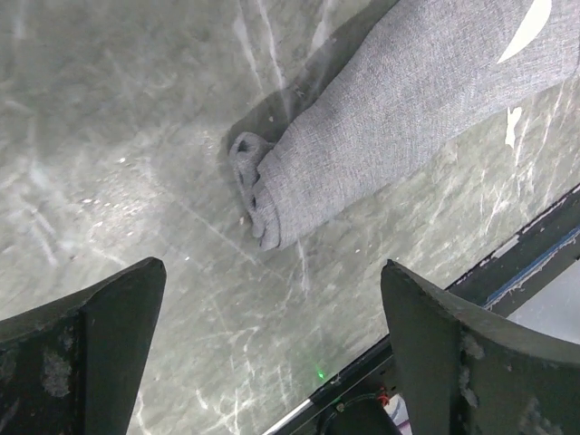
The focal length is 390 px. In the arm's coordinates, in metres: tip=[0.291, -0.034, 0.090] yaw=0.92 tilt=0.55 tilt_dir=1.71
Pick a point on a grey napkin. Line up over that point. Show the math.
Grey napkin: at (455, 58)
Spot straight below the gripper: (217, 184)
Gap right in the image: about 0.122 m
Gap up in the image: about 0.064 m
Image right, in the arm's axes = (cos(yaw), sin(yaw)) = (cos(0.92), sin(0.92)) = (0.606, 0.796)
Image up, in the arm's axes = (-sin(yaw), cos(yaw)) = (-0.796, 0.606)
Move = gap right * image right + gap up * image up = 0.122 * (0.606, 0.796) + 0.064 * (-0.796, 0.606) = (0.023, 0.136) m
New position = tip + move = (0.291, -0.034) + (0.023, 0.136) = (0.314, 0.102) m
Length of the move = sqrt(0.023^2 + 0.136^2) = 0.138 m
Already lined up (within 0.02 m)? 0.138 >= 0.02, so no
